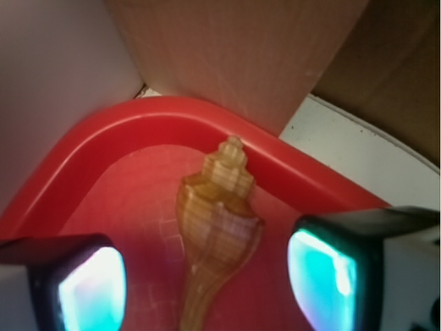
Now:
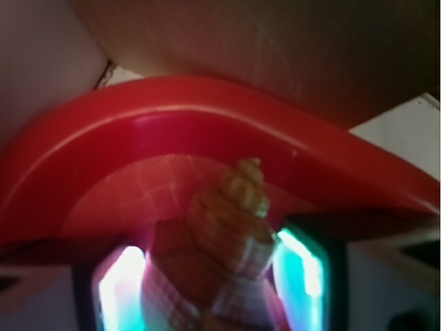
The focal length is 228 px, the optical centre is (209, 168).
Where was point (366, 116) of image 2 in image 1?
[280, 126]
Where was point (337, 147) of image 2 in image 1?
[269, 147]
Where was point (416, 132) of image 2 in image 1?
[354, 153]
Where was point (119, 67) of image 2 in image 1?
[150, 88]
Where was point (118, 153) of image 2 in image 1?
[139, 138]
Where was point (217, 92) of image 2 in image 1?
[202, 108]
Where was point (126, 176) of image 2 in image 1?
[142, 155]
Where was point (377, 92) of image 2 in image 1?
[277, 110]
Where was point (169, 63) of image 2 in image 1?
[179, 89]
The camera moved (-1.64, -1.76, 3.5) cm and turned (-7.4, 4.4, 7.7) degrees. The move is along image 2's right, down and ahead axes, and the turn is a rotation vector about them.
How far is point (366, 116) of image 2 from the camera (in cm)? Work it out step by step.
In image 1: (280, 126)
Lens distortion: too large to triangulate
Estimated depth ≈ 4.6 cm
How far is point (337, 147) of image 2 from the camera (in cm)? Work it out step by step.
In image 1: (269, 147)
Lens distortion: small
With the camera's turn undone = (269, 147) rotated by (7.4, -4.4, -7.7) degrees = (246, 111)
Shift in x = 246 − 337 = -91 px
Pixels from centre = 246 − 209 = 37 px
Depth = (focal length × move right − pixels from centre × move ahead) / shift = (228 × (-1.64) − 37 × 3.5) / (-91) = (-373.92 − 129.5) / (-91) = -503.42 / (-91) = 5.5 cm
